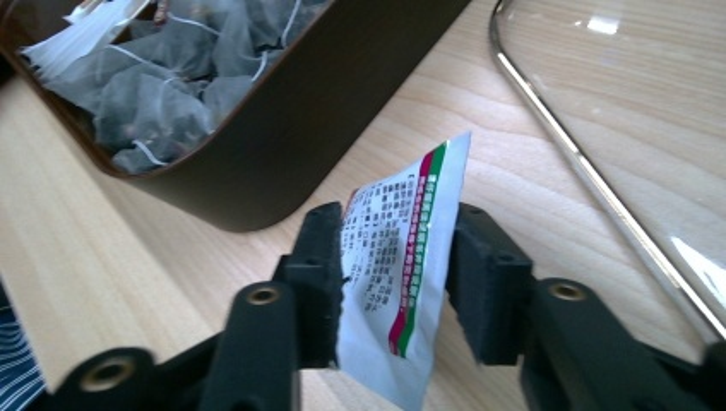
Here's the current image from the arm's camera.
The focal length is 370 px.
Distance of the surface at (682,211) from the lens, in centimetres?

12.6 centimetres

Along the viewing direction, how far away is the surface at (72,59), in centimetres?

20.0 centimetres

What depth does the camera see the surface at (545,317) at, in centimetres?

6.2 centimetres

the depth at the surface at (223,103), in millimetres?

144 millimetres

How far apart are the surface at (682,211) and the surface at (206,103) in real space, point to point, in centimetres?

17.8 centimetres

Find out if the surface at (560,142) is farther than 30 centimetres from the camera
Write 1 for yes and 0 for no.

0

